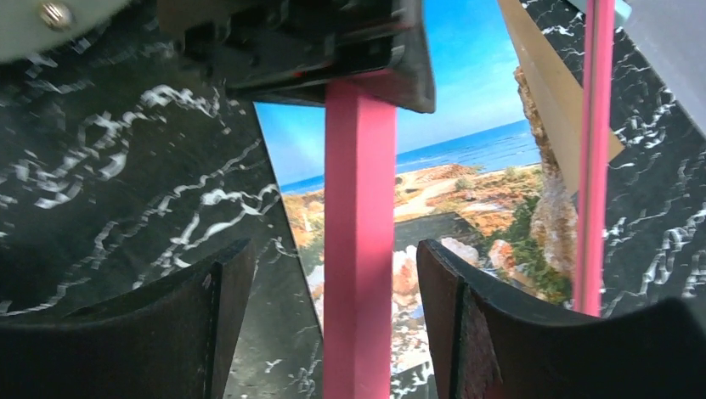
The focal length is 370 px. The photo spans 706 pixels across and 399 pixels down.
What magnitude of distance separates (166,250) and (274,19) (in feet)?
0.937

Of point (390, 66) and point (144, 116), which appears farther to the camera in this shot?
point (144, 116)

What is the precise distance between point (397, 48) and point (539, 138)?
0.374 meters

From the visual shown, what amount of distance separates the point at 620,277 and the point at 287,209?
38.0cm

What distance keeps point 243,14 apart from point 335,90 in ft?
0.151

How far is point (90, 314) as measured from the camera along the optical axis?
7.5 cm

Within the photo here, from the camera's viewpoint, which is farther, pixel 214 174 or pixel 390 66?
pixel 214 174

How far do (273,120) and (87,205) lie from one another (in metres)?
0.177

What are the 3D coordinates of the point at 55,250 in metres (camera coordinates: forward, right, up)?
(0.306, -0.250, -0.043)

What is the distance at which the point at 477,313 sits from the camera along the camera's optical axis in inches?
3.05

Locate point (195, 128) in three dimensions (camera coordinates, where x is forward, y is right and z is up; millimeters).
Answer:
(342, -146, 66)

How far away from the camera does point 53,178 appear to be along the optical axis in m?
0.313

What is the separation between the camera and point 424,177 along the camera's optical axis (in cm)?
37.5

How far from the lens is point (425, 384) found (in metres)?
0.353

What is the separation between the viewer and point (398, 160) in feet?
1.221

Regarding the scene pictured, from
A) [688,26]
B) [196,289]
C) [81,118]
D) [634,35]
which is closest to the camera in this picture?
[196,289]

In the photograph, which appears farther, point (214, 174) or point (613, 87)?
point (613, 87)

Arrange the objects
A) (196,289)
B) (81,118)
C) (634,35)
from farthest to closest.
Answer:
(634,35)
(81,118)
(196,289)

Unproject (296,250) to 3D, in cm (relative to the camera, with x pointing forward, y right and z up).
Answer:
(34.6, -5.3, -4.7)

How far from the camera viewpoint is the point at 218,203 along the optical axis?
1.108 feet

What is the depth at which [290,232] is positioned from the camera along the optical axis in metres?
0.347

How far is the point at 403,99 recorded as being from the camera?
5.32 inches

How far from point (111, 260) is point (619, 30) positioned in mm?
626
